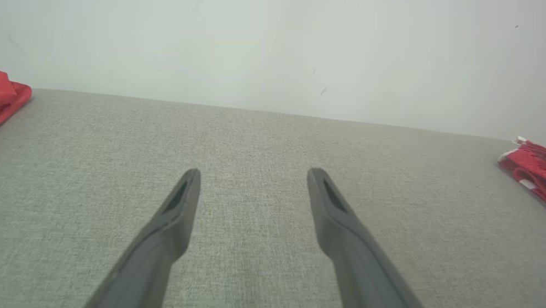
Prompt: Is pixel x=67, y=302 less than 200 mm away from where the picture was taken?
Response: Yes.

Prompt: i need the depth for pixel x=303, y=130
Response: 369 mm.

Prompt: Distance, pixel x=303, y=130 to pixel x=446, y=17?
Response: 435 mm.

